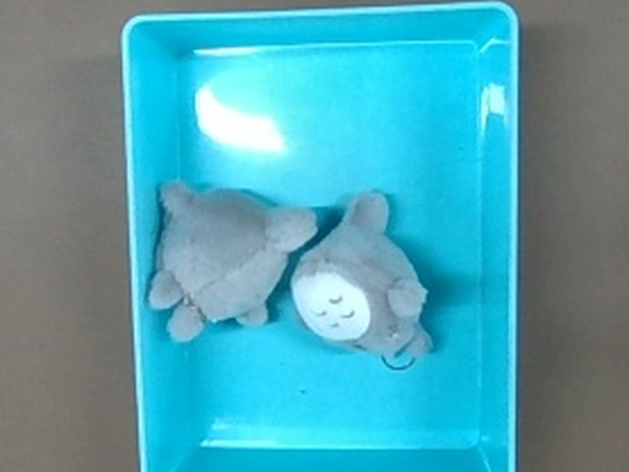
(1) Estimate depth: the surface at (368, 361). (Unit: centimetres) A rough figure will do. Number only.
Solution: 66
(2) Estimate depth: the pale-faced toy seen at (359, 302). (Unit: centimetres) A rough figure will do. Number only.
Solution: 58
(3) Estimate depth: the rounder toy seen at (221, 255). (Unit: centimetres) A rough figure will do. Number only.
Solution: 58
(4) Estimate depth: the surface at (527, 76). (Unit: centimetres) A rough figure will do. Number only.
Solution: 63
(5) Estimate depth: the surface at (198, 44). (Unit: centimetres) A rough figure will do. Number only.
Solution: 62
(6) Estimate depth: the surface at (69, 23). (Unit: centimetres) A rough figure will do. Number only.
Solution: 65
